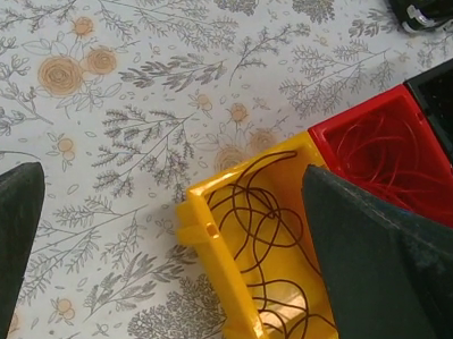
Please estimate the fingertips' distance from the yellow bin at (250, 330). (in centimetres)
Approx. 21.1 cm.
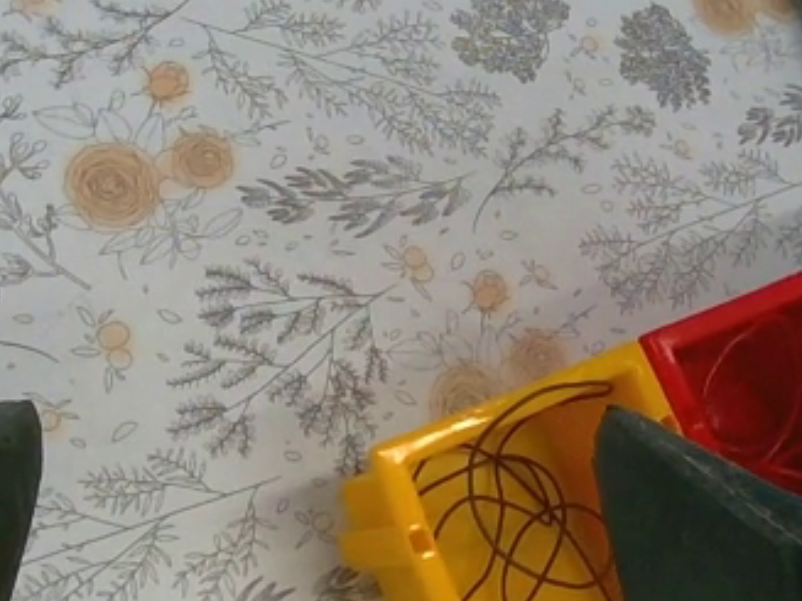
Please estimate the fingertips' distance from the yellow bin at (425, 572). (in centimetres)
Approx. 18.5 cm.
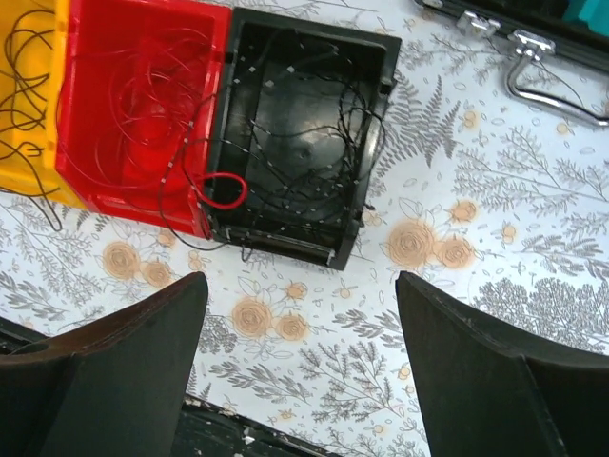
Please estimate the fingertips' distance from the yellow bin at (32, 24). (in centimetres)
Approx. 38.5 cm.
